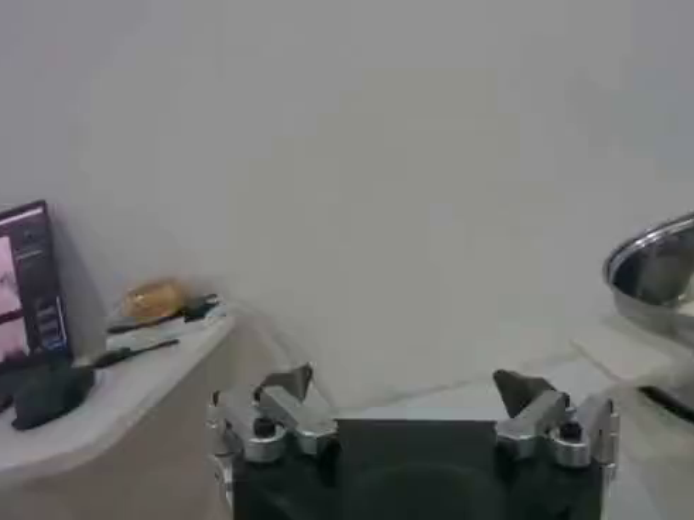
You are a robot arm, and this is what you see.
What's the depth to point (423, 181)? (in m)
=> Around 0.656 m.
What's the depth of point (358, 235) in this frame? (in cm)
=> 69.3 cm, roughly.
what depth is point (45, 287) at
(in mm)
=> That's 761 mm.
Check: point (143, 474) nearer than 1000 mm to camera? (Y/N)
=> Y
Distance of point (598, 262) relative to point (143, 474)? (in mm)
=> They're about 831 mm apart.
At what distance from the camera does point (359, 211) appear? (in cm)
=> Maybe 68.4 cm.
